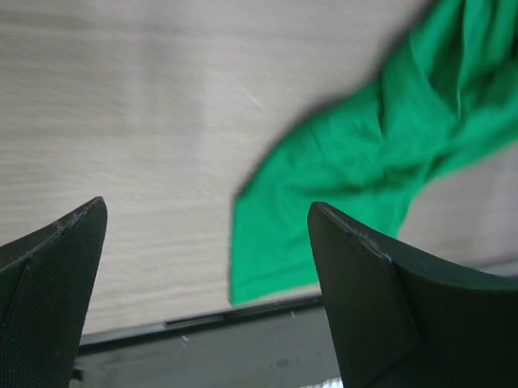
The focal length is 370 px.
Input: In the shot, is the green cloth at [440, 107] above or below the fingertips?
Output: The green cloth at [440, 107] appears above the fingertips in the shot.
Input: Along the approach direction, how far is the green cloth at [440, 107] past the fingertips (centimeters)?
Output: 14.5 cm in the pointing direction.
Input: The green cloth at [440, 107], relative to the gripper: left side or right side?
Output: I'd say right.
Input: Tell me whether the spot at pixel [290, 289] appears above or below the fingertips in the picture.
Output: In the picture, the spot at pixel [290, 289] is below the fingertips.
